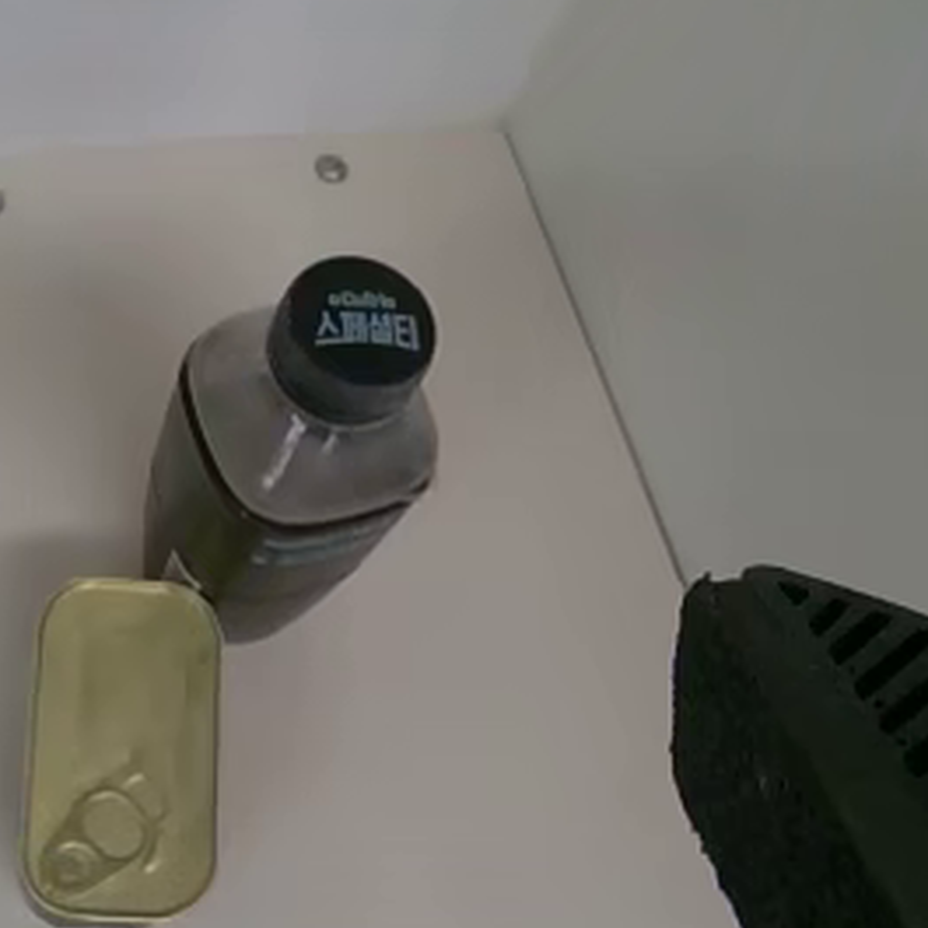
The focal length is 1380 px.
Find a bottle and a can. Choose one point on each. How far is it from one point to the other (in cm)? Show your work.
Bottle: pixel (299, 435), depth ≈ 35.5 cm
Can: pixel (120, 768), depth ≈ 40.0 cm
Difference across the image ≈ 10.7 cm
Depth difference = 40.0 − 35.5 = 4.5 cm
Straight-line distance = √(difference across the image² + depth difference²) = √(10.7² + 4.5²) = 11.6 cm
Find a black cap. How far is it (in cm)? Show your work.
Pixel: (355, 330)
Edge pixels: (311, 410), (391, 270)
Span in pixels = √((391 − 311)² + (410 − 270)²) = 161 px
Real span ≈ 4.1 cm
Depth = focal length × real span ÷ span in pixels = 1380 × 4.1 ÷ 161 = 35.1 cm
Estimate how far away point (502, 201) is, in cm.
58.1
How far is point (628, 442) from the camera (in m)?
0.549
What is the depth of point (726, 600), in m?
0.106
